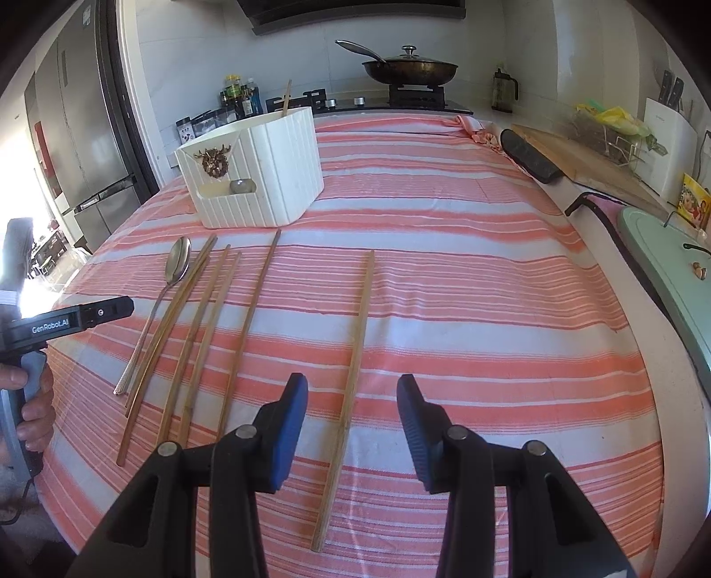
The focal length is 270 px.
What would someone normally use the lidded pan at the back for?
It is normally used for cooking food on a stove.

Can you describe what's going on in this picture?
Several thin wooden sticks that look like chopsticks and a metal spoon are laid out on a striped cloth, near a white ribbed container. Dark gripper jaws reach in from the bottom, and a hand holds another gripper device at the left. Behind them are a stove with a covered pan, a tall grey fridge and assorted kitchen items.

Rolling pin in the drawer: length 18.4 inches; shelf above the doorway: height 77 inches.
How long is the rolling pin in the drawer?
18.4 inches

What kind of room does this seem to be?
It looks like a kitchen.

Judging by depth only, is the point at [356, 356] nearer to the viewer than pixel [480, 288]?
yes

